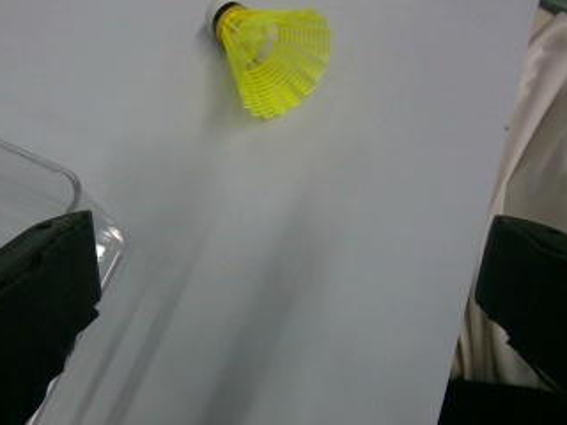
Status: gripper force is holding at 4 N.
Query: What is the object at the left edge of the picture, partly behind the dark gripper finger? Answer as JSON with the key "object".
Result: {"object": "clear plastic container"}
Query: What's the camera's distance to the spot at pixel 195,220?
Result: approx. 8.6in
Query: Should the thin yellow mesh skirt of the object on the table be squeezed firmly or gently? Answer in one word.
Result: Gently
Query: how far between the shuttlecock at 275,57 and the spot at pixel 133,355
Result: approx. 7.7in
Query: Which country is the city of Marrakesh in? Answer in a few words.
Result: It is in Morocco
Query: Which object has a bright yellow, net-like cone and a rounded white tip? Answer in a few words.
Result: A badminton shuttlecock
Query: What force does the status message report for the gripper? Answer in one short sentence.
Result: The gripper force is 4 N.
